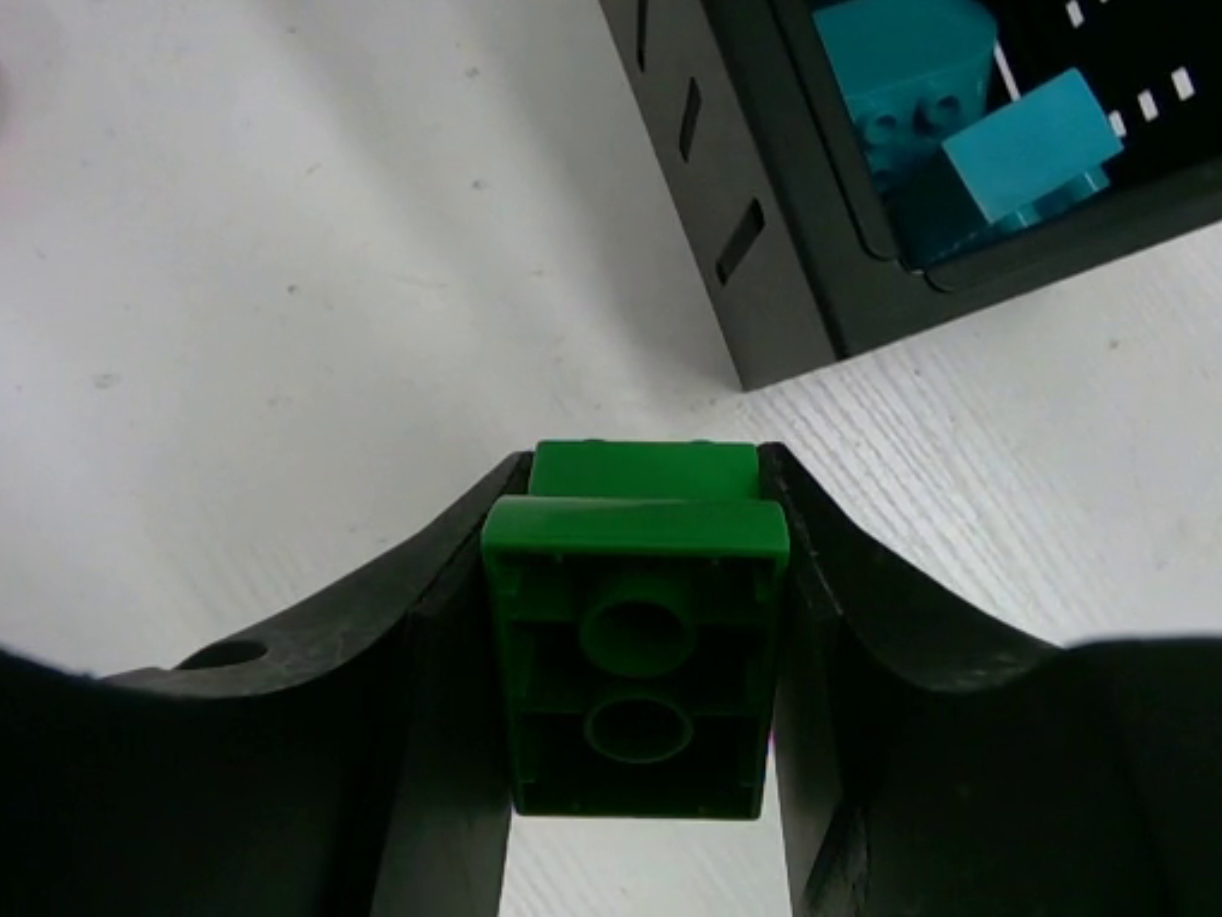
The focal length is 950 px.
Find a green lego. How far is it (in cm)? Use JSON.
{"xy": [635, 591], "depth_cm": 10.1}
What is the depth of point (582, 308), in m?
0.288
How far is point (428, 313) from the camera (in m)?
0.284
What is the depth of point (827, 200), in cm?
16.3
